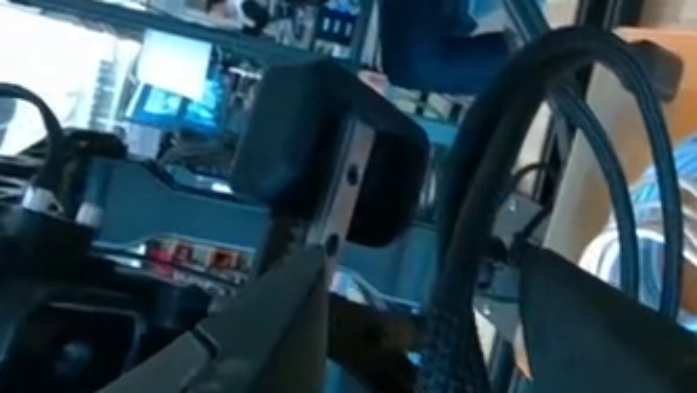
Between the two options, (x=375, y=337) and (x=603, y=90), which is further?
(x=603, y=90)

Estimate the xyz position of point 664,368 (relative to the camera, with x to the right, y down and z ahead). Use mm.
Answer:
(31, 17, 65)

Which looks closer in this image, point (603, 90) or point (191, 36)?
point (603, 90)

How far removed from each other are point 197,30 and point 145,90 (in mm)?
372

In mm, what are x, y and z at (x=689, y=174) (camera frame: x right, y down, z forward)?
(217, -14, 419)

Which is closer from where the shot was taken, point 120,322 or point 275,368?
point 275,368

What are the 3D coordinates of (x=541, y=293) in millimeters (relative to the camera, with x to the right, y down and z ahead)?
(27, 13, 93)

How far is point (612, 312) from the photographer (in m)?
0.078

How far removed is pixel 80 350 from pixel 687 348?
0.132 m

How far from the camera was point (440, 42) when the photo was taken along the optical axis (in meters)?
2.054

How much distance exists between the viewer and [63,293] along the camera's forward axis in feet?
0.491

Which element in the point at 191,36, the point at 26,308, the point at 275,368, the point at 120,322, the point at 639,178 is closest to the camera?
the point at 275,368

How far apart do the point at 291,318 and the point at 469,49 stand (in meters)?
2.015

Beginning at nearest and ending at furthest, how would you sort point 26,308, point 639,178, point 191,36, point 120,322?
point 26,308 → point 120,322 → point 639,178 → point 191,36

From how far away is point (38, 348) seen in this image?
146 mm

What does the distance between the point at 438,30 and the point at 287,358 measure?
6.861 feet

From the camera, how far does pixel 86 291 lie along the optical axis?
0.517 ft

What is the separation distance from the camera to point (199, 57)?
5.568ft

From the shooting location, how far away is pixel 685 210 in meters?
0.385

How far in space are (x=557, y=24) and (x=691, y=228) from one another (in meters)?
0.412

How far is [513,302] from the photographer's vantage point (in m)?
0.560

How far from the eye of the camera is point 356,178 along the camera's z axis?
7.57 inches

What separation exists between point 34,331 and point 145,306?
0.036 meters
